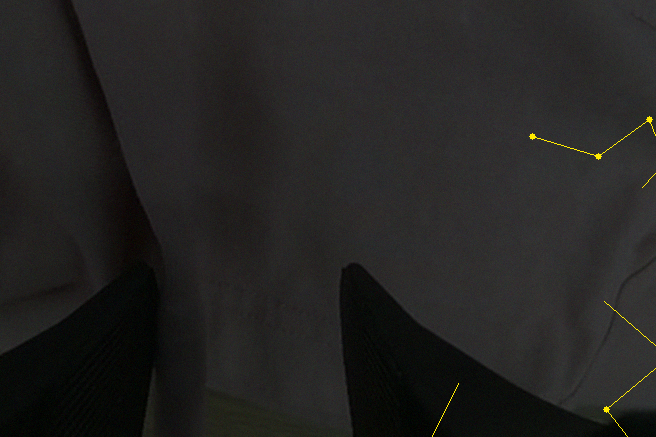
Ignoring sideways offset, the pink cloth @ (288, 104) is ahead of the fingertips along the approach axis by 4.2 cm.
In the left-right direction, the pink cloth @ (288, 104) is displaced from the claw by 0.9 cm to the right.
